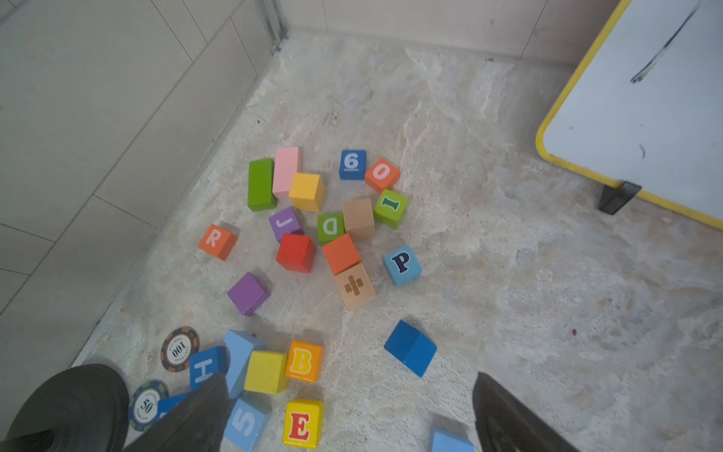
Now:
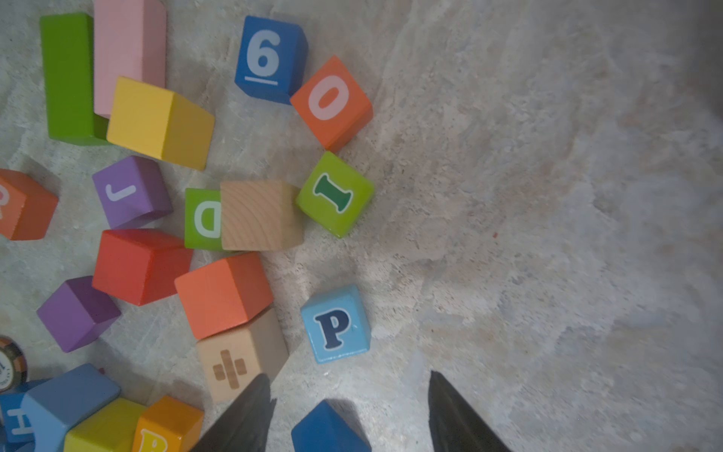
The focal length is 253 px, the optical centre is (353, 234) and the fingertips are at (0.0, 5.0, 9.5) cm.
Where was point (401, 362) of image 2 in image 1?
[440, 287]
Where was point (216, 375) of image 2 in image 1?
[346, 290]
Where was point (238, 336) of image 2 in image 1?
[357, 267]
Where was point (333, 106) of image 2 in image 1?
[384, 173]
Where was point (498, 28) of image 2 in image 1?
[443, 143]
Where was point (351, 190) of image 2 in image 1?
[398, 201]
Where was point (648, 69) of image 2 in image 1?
[504, 148]
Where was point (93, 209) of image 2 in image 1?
[257, 240]
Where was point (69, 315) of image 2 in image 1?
[249, 289]
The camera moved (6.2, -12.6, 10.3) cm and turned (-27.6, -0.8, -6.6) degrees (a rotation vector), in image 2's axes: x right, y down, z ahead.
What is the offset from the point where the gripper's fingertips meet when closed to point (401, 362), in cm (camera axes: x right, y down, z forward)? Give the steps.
In image 1: (440, 287)
Lens distortion: small
With the camera's turn undone = (440, 287) rotated by (27.6, 0.8, 6.6) degrees = (445, 173)
Shift in y = 173 - 362 = -189 px
Pixels from centre = 173 - 234 = -61 px
Depth = (focal length * move down - pixels from centre * move ahead) / shift = (253 * (-12.6) - (-61) * 10.3) / (-189) = (-3187.8 - (-628.3)) / (-189) = -2559.5 / (-189) = 13.5 cm
Right of the camera ≈ 2.6 cm
Down from the camera ≈ 6.4 cm
From the fingertips = (right, down, depth) - fingertips = (2.6, 6.4, 13.5) - (0.0, 5.0, 9.5) = (2.6, 1.4, 4.0) cm
Between the fingers? no
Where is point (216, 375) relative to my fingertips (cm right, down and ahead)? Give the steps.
In image 1: (346, 290)
Lens distortion: small
With the camera's turn undone = (346, 290) rotated by (27.6, 0.8, 6.6) degrees = (350, 165)
Shift in y = 165 - 375 = -210 px
Pixels from centre = 165 - 234 = -69 px
Depth = (focal length * move down - pixels from centre * move ahead) / shift = (253 * (-12.6) - (-69) * 10.3) / (-210) = (-3187.8 - (-710.7)) / (-210) = -2477.1 / (-210) = 11.8 cm
Right of the camera ≈ -6.4 cm
Down from the camera ≈ 6.1 cm
From the fingertips = (right, down, depth) - fingertips = (-6.4, 6.1, 11.8) - (0.0, 5.0, 9.5) = (-6.4, 1.1, 2.3) cm
Between the fingers? no
